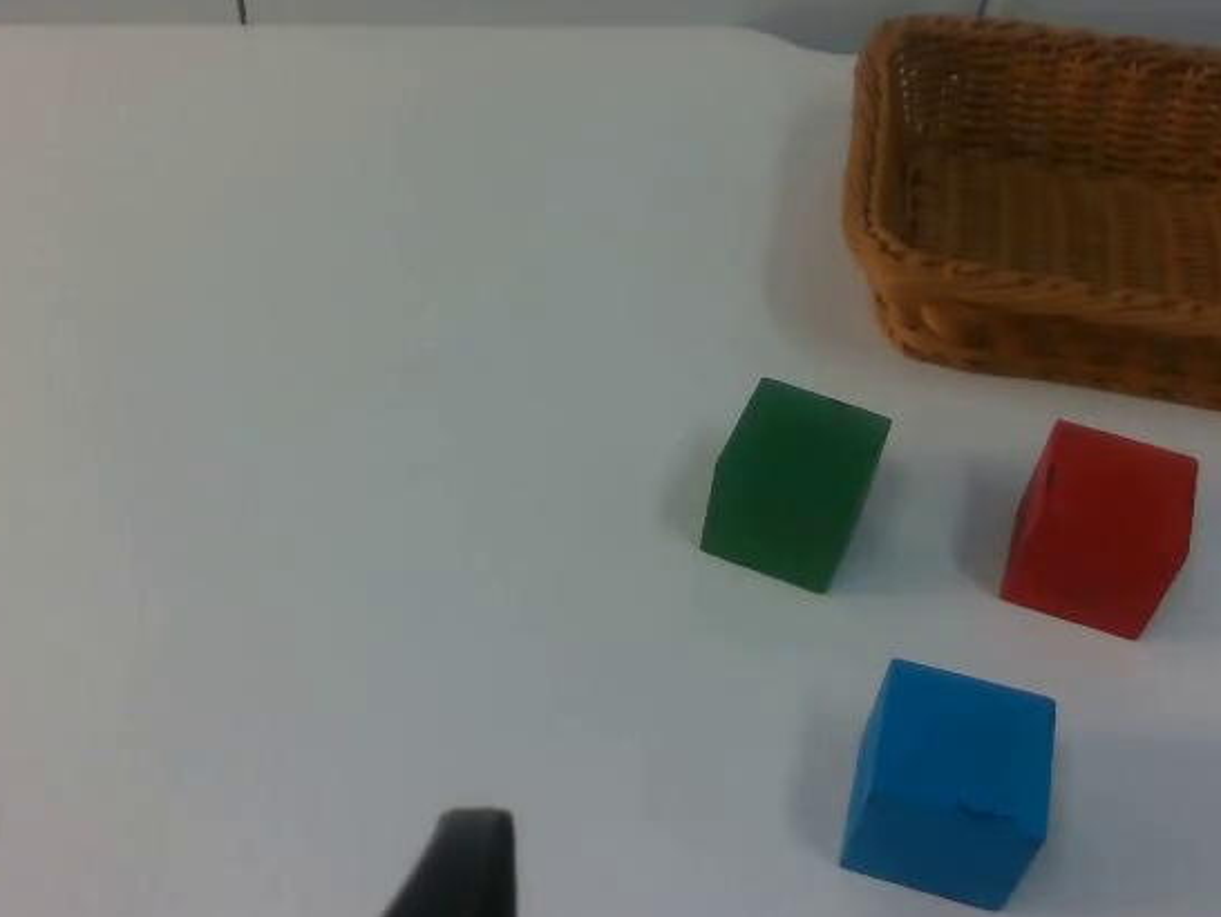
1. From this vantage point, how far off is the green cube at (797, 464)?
0.473 m
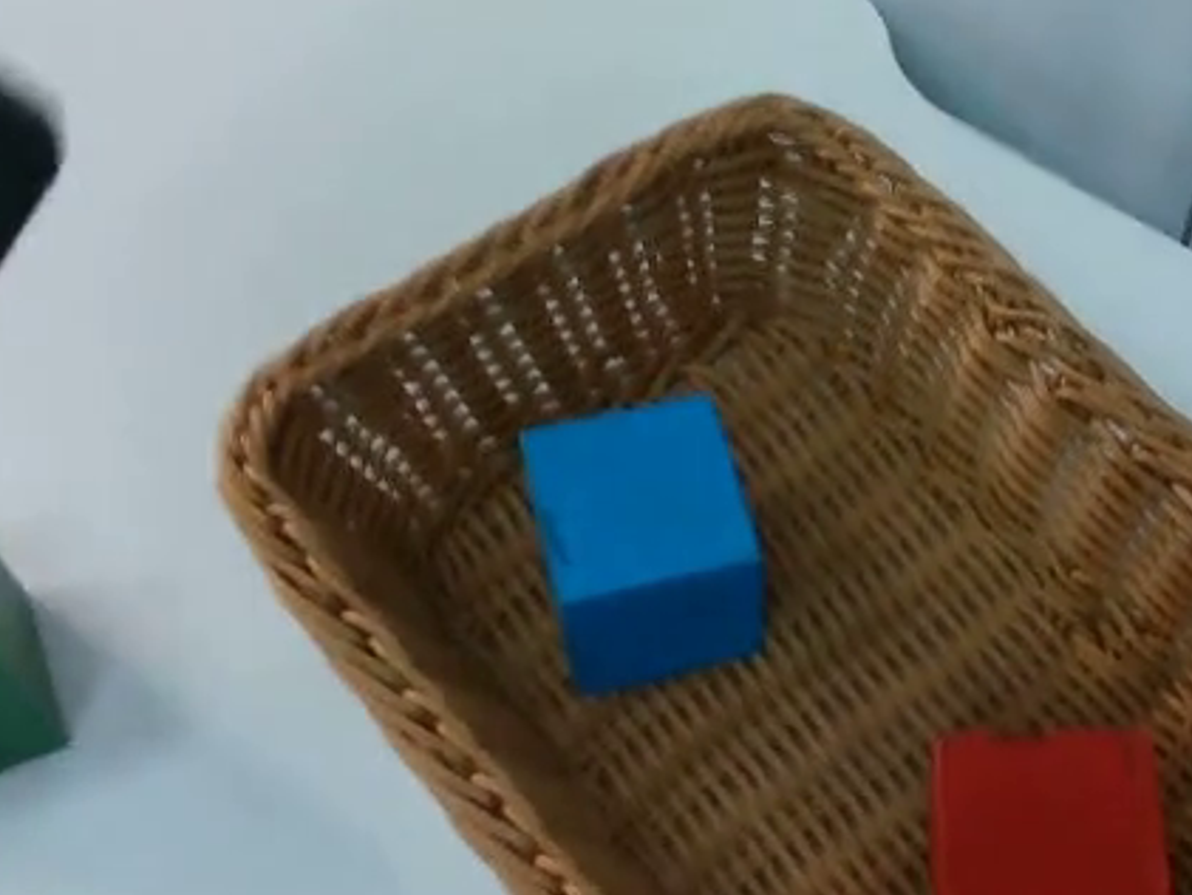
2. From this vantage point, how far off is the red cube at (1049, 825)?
0.372 m
